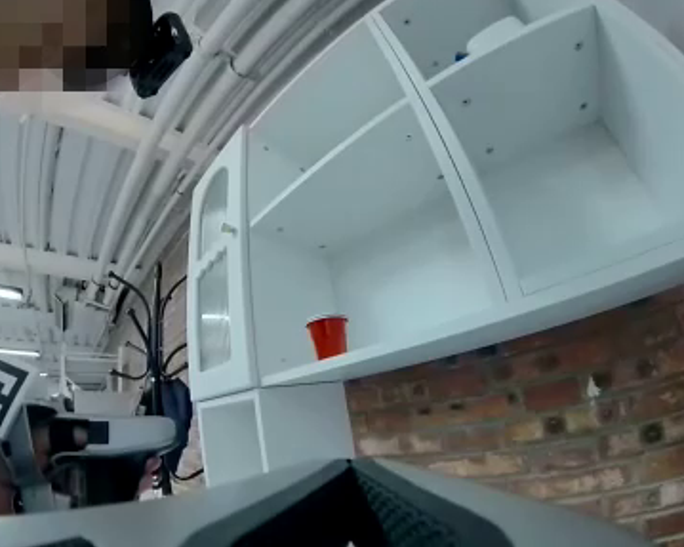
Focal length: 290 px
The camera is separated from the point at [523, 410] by 44.7 centimeters.
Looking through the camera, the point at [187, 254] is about 175.7 centimeters away.
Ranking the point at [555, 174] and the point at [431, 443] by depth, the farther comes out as the point at [431, 443].
